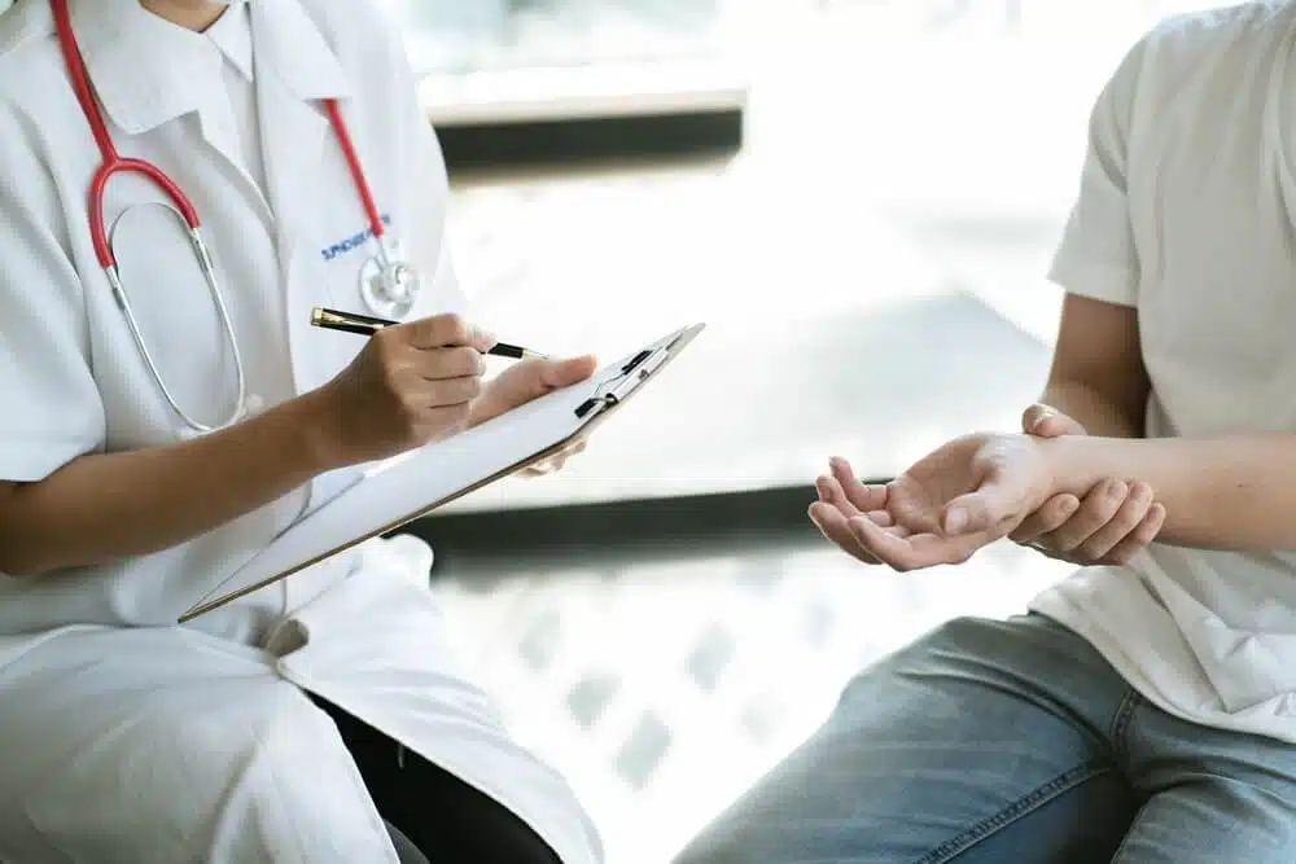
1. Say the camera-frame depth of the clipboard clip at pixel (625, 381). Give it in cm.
111.5 cm
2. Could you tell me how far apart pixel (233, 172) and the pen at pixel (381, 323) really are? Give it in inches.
5.7 in
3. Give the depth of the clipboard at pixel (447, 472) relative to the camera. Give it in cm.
111.8 cm
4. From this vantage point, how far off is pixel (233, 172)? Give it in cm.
122.8 cm
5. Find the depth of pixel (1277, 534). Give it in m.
1.176 m
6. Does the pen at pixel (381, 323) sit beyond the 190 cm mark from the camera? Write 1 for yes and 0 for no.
0
